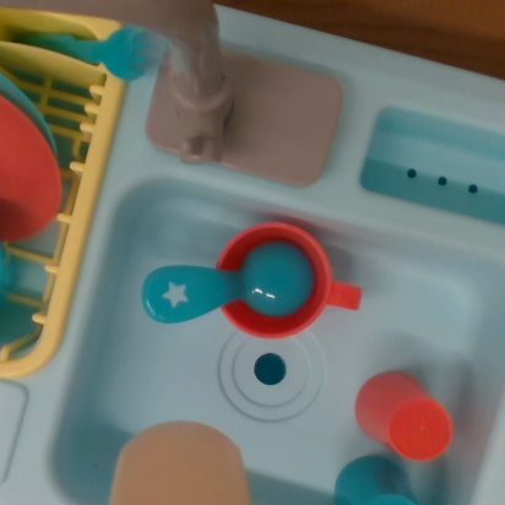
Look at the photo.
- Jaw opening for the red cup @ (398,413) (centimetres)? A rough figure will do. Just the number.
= 4
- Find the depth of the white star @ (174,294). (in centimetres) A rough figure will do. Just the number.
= 36
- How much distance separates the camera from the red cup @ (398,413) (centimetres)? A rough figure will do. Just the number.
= 36
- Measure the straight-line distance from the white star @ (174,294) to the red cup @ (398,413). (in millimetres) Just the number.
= 122
